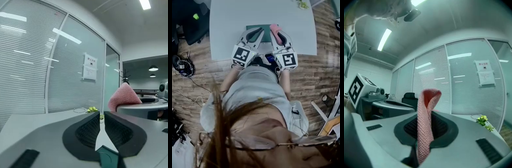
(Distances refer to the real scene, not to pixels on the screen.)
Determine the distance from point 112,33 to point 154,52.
Estimated: 149.8 cm.

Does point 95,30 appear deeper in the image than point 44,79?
yes

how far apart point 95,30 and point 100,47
Roughly 42.5 cm.

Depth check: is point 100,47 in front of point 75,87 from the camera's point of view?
no

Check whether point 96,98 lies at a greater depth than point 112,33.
no

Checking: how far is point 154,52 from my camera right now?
The camera is 110.0 cm from point 154,52.

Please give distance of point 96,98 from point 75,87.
It's about 51.8 cm.

